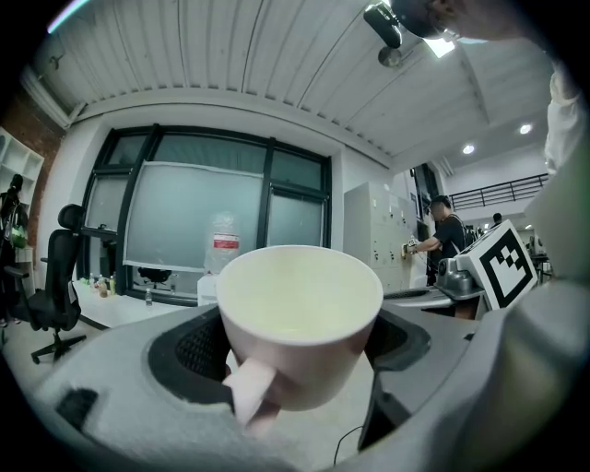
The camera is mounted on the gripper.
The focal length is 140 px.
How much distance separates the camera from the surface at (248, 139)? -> The surface at (248, 139) has a depth from the camera of 1.59 metres.
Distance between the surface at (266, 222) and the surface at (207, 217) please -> The 3D distance between the surface at (266, 222) and the surface at (207, 217) comes to 0.67 metres.
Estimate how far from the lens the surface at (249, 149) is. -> The range from the camera to the surface at (249, 149) is 1.69 metres.
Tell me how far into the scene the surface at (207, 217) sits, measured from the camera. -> In camera coordinates, the surface at (207, 217) has a depth of 1.39 metres.
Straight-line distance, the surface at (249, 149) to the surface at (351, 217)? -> The actual distance between the surface at (249, 149) and the surface at (351, 217) is close to 1.61 metres.
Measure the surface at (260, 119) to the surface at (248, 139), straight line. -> Measured point to point, the surface at (260, 119) and the surface at (248, 139) are 0.34 metres apart.
